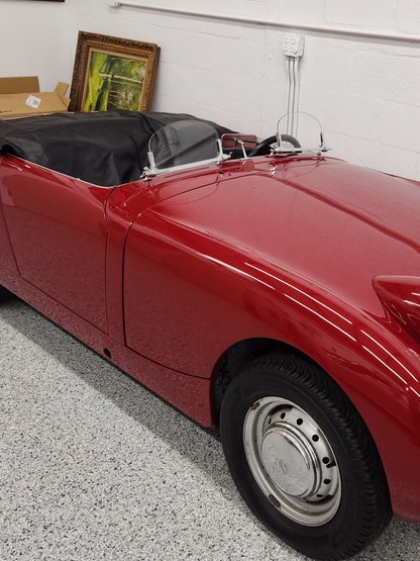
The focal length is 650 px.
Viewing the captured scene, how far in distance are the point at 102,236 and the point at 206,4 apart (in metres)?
2.14

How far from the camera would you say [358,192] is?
2048 millimetres

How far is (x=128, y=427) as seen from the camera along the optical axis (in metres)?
2.24

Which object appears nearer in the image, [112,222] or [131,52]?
[112,222]

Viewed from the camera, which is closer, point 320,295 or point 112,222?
point 320,295

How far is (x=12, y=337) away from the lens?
2769 millimetres

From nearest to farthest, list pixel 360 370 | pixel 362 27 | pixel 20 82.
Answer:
pixel 360 370 → pixel 362 27 → pixel 20 82

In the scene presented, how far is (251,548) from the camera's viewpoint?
176cm

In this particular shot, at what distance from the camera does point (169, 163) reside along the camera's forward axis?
7.34 feet

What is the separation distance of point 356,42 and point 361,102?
0.88 feet

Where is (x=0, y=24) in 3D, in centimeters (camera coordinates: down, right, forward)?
(-166, -135, 433)

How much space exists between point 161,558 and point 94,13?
369 centimetres

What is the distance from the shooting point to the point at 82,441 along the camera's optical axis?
217 centimetres

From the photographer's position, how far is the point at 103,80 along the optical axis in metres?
4.29

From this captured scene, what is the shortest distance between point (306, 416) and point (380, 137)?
1.77m

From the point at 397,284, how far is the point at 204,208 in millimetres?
659

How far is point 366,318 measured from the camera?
1429 mm

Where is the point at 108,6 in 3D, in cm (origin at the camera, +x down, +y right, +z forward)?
(-178, -65, 426)

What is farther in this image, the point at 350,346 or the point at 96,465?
the point at 96,465

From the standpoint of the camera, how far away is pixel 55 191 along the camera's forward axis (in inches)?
87.9

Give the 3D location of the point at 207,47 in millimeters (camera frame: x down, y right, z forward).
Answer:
(-1327, -12, 3684)

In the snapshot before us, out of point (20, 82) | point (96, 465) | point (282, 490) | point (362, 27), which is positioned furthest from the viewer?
point (20, 82)

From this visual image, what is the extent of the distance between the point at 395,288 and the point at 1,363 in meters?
1.68
